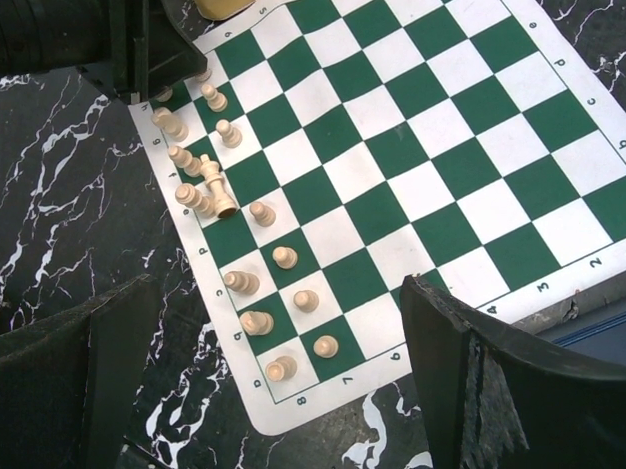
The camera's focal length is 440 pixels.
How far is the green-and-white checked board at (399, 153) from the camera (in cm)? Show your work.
Real span: about 33.2 cm
Endpoints: (188, 254), (584, 65)
Span in pixels = sqrt((584 - 188)^2 + (254 - 65)^2) = 439 px
Depth = focal length * real span / span in pixels = 440 * 33.2 / 439 = 33.3 cm
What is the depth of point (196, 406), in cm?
32.8
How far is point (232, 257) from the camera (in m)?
0.344
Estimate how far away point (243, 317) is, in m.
0.297
